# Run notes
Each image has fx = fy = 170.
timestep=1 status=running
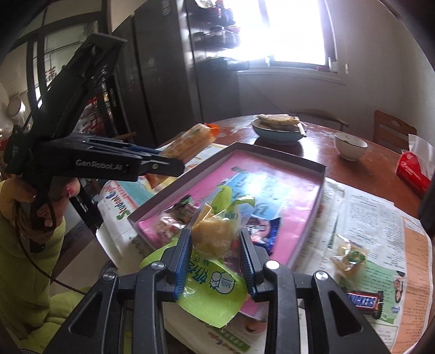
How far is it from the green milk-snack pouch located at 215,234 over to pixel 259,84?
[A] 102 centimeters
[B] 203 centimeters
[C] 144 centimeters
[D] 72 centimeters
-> [C] 144 centimeters
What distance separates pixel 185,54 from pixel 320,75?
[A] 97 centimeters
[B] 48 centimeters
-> [A] 97 centimeters
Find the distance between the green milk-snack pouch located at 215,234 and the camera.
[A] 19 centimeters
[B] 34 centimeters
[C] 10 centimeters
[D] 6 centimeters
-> [C] 10 centimeters
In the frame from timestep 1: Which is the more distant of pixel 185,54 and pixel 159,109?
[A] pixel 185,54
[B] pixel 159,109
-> [B] pixel 159,109
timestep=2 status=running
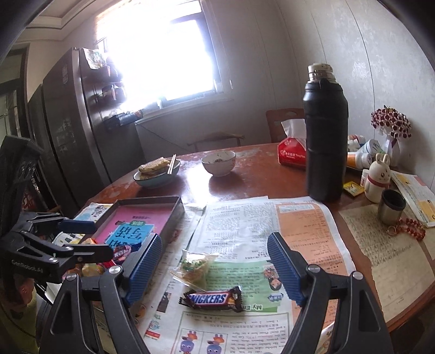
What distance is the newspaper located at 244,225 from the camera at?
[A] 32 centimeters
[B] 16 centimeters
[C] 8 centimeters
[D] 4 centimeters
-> [A] 32 centimeters
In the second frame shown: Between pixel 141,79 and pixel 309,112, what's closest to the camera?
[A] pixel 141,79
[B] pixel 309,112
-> [B] pixel 309,112
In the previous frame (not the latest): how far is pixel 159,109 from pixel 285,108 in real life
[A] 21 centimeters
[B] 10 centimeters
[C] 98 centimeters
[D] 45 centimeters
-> [C] 98 centimeters
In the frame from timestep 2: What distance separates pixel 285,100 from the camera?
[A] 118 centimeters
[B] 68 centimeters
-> [A] 118 centimeters
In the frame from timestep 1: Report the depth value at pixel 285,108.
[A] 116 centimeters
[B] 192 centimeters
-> [A] 116 centimeters
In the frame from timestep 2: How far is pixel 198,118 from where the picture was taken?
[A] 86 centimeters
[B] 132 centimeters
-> [B] 132 centimeters
